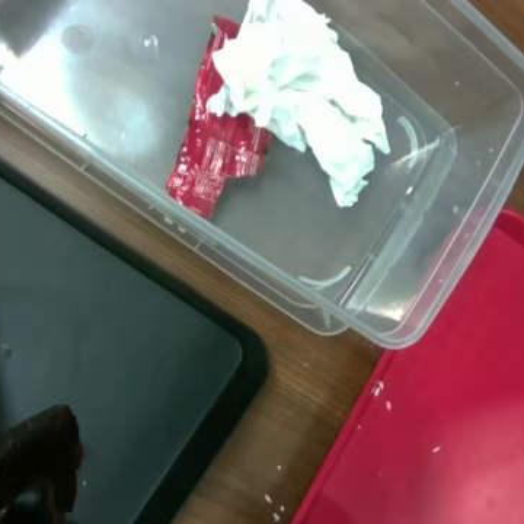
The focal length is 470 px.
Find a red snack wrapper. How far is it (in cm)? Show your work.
Position in the image: (226, 143)
Opposite edges: (190, 111), (272, 134)
Size in pixels = √((272 − 190)² + (134 − 111)²) = 85 px
Physical size ≈ 5.3 cm
Distance from the camera = focal length × physical size ÷ size in pixels = 470 × 5.3 ÷ 85 = 29.3 cm
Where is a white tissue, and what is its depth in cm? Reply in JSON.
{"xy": [284, 64], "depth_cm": 29.0}
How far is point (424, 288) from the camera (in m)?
0.259
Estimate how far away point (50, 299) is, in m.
0.287
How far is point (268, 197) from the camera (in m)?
0.324
